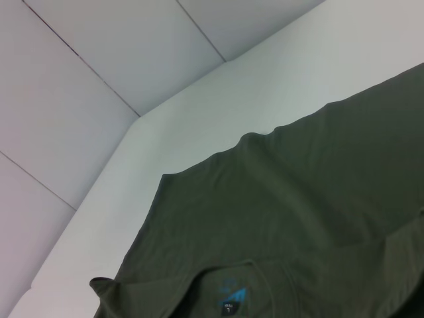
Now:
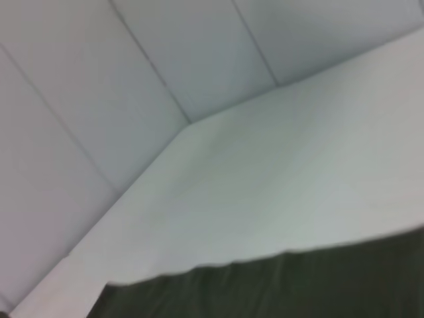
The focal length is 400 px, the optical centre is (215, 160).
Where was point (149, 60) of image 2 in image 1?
[80, 55]
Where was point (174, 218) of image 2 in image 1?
[137, 232]
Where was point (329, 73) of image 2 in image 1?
[278, 38]
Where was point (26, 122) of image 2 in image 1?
out of view
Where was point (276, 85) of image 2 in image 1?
[224, 61]
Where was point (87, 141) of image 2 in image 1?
[26, 158]
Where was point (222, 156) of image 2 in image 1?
[179, 150]
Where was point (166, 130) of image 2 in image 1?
[115, 128]
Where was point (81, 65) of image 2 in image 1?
[1, 74]
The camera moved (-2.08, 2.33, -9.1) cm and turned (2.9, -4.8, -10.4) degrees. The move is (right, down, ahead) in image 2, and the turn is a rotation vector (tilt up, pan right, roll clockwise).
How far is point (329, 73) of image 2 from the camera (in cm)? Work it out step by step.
Same point in image 1: (278, 38)
Lens distortion: small
Without the rotation = (278, 38) rotated by (-2.9, 4.8, 10.4) degrees = (331, 74)
Parallax in x = 331 − 329 = 2 px, too small to triangulate
Depth by eye ≈ 99.9 cm
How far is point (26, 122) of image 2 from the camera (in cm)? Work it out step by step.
Same point in image 1: out of view, so can't triangulate
Depth by eye ≈ 99.2 cm
